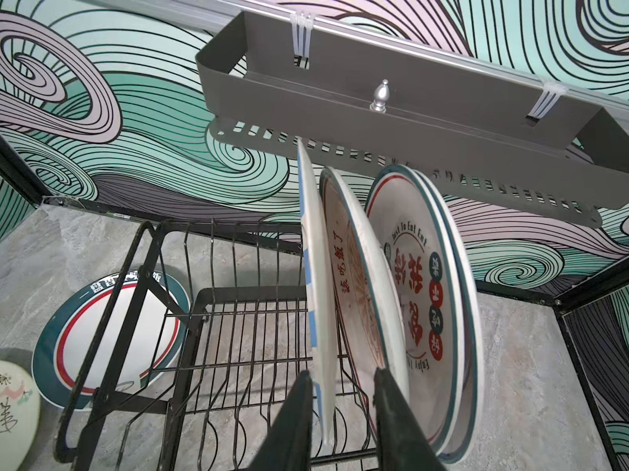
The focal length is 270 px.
Operator: Give the straight-line distance between the rack at (236, 391) and the tool tip.
A) 39.3 cm
B) 18.6 cm
Robot: A) 39.3 cm
